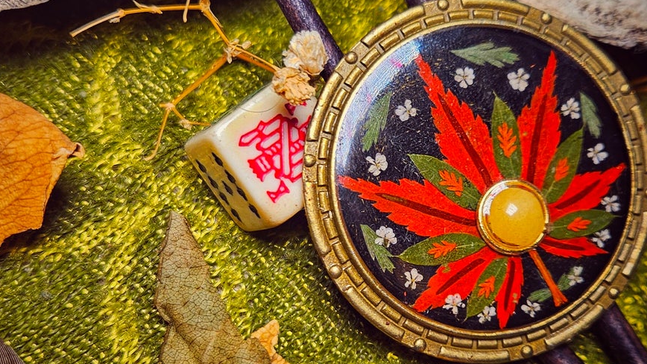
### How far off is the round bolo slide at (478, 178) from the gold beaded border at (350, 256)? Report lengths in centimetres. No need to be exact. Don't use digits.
Two centimetres

